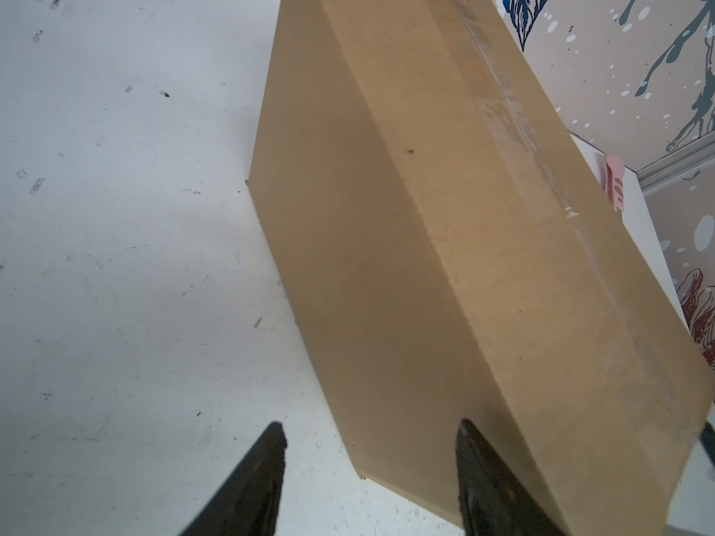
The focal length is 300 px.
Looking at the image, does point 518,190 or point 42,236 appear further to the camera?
point 42,236

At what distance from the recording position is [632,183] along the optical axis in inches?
22.78

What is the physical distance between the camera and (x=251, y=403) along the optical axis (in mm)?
206

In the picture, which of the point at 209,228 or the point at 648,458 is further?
the point at 209,228

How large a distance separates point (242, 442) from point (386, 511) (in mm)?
112

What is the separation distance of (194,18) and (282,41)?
0.23 meters

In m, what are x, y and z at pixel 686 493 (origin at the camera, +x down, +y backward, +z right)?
(0.252, -0.351, 0.394)

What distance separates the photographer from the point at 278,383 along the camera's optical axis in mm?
216

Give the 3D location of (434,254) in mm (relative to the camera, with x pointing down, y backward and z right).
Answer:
(-4, -95, 25)

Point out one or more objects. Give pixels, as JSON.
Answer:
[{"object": "clear tape", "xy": [512, 121]}]

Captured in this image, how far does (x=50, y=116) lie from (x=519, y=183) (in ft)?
0.99

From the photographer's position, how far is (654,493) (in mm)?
100

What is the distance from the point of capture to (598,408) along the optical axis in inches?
4.02

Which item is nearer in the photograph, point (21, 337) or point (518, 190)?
point (518, 190)

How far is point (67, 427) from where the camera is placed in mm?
169

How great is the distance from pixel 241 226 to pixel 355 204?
0.15m

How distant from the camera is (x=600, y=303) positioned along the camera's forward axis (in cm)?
12.4

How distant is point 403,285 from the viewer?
111mm
